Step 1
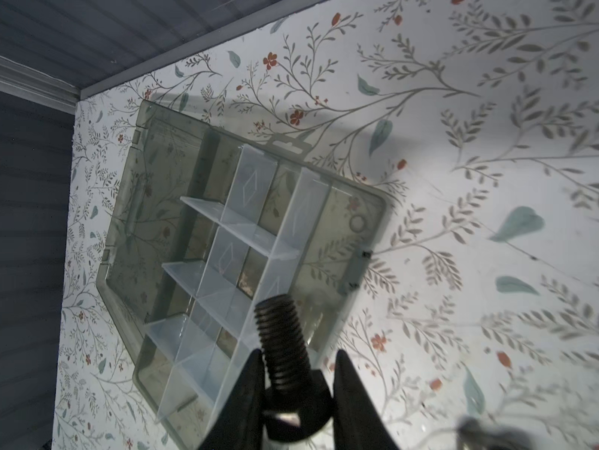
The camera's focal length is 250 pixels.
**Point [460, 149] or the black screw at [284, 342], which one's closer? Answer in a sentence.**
The closer one is the black screw at [284, 342].

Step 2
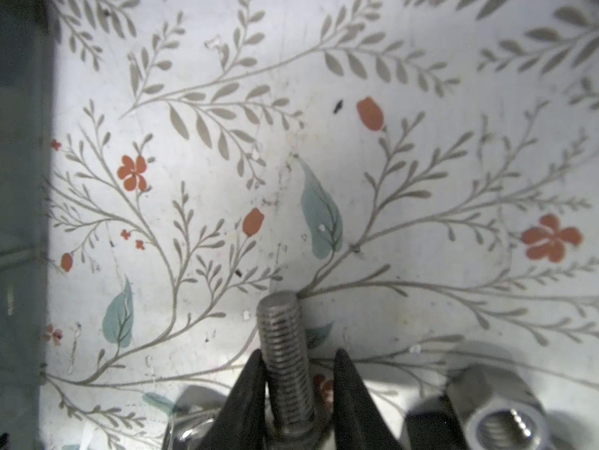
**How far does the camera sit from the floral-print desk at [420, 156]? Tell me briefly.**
Roughly 7.6 centimeters.

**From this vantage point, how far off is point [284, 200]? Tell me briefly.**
Maybe 8.6 centimeters.

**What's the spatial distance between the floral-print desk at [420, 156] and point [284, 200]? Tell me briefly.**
Approximately 4.5 centimeters.

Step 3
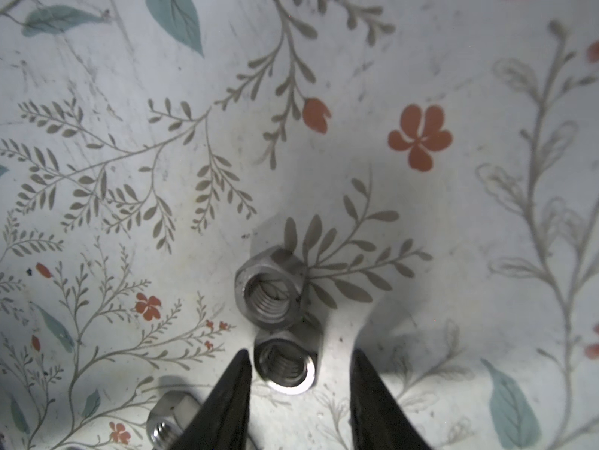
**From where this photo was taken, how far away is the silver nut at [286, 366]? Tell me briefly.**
About 9.8 centimeters from the camera.

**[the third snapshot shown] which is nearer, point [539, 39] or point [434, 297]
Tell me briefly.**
point [539, 39]

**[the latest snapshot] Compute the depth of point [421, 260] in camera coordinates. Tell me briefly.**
8.1 centimeters, roughly.

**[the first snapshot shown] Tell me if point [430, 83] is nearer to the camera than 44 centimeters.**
Yes.

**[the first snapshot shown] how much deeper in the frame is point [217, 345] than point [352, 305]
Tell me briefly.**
Approximately 7.5 centimeters.

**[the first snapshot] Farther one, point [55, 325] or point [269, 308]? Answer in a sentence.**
It's point [55, 325].

